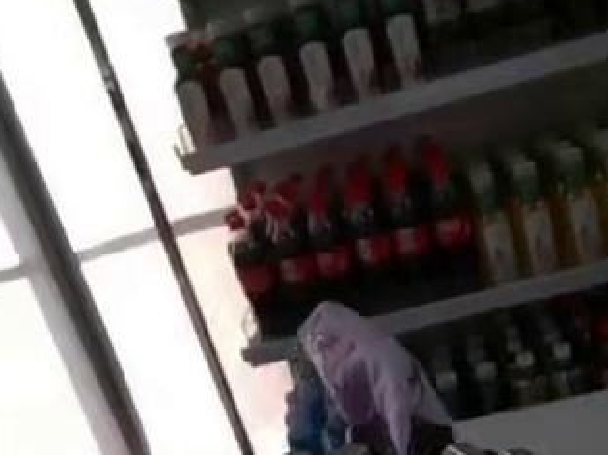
- how far the spot at pixel <325, 243> from the spot at pixel <607, 367>
(a) 1106 millimetres
(b) 781 millimetres
(c) 552 millimetres
- (c) 552 millimetres
- How far away from the viewer does the spot at pixel <607, 367> sit?
(a) 1082 millimetres
(b) 1850 millimetres
(c) 3163 millimetres
(d) 633 millimetres
- (a) 1082 millimetres
- Is the spot at pixel <549, 405> nearer to the camera than the spot at pixel <211, 53>, or the other way round?
(a) the spot at pixel <211, 53>
(b) the spot at pixel <549, 405>
- (b) the spot at pixel <549, 405>
- Checking: how far is the spot at pixel <566, 31> from the spot at pixel <211, 53>?
(a) 591 millimetres
(b) 937 millimetres
- (a) 591 millimetres
- I'd like to know the distance between the spot at pixel <165, 24> and the spot at pixel <549, 405>.
(a) 1326 millimetres
(b) 1968 millimetres
- (a) 1326 millimetres
- What depth would a depth sensor at the camera report for the spot at pixel <325, 243>?
(a) 595 millimetres
(b) 1114 millimetres
- (b) 1114 millimetres
